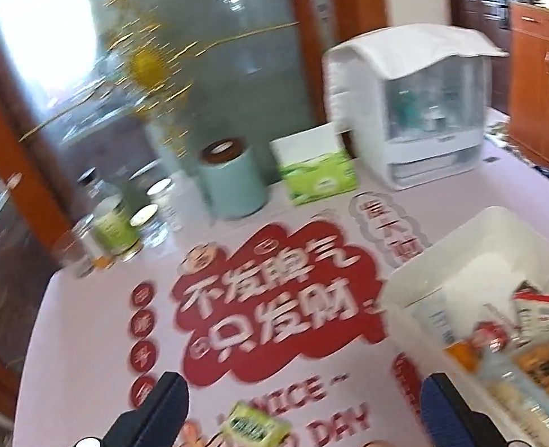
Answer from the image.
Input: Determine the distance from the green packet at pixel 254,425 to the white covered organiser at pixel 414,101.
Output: approximately 21.3 in
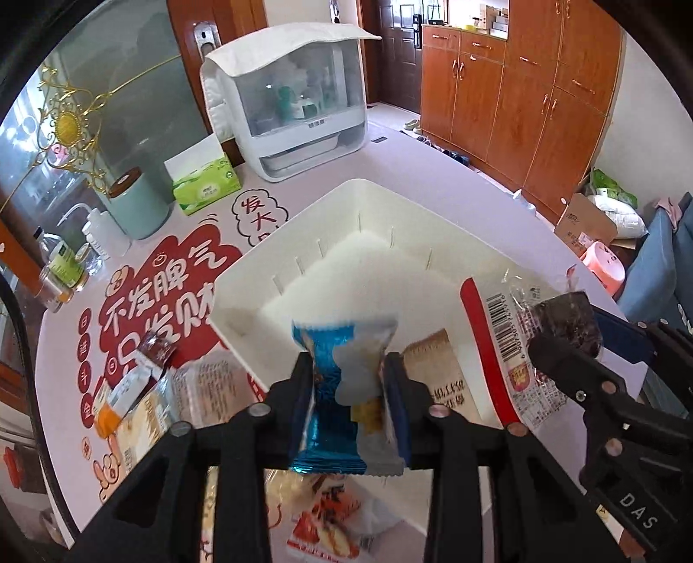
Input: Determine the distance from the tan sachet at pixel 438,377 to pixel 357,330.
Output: approximately 6.8 in
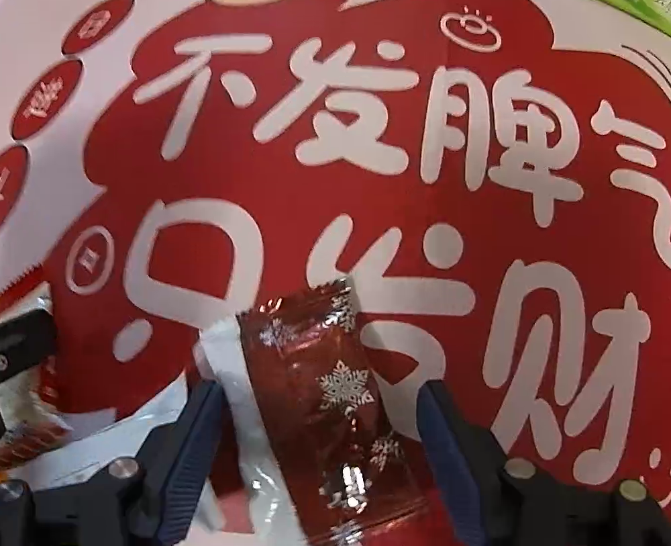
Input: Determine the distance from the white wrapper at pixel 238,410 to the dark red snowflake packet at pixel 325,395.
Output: approximately 1.1 in
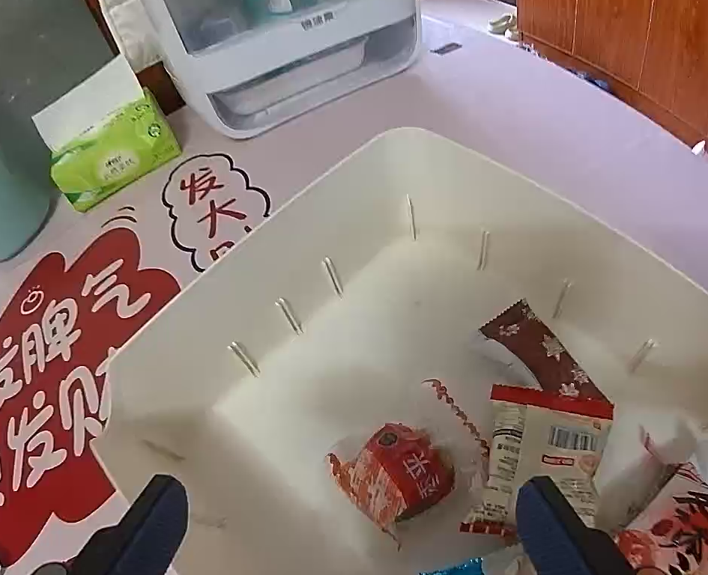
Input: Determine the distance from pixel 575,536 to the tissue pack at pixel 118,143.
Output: approximately 18.6 in
